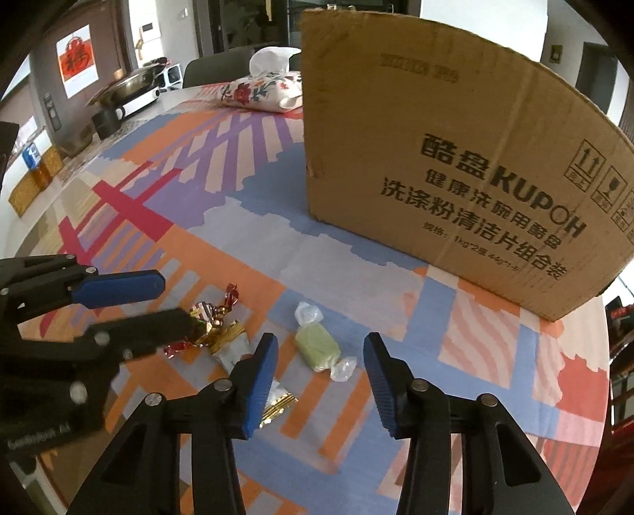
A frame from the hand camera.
Q1. how far is the pale green wrapped candy at <319, 347> from the point at <411, 288> in real life
a. 7 cm
b. 4 cm
A1. a

Q2. Quick one: depth of the pale green wrapped candy at <319, 347>?
a. 12 cm
b. 23 cm
A2. a

Q3. Depth reading at the point at <233, 342>?
a. 12 cm
b. 25 cm
c. 6 cm
d. 52 cm
A3. a

Q4. Which is nearer to the camera, would you say: the point at <253, 463> or the point at <388, 199>?
a. the point at <388, 199>
b. the point at <253, 463>
A4. b

Q5. Pick the nearer of the point at <411, 288> and the point at <432, 204>.
a. the point at <411, 288>
b. the point at <432, 204>
A5. b

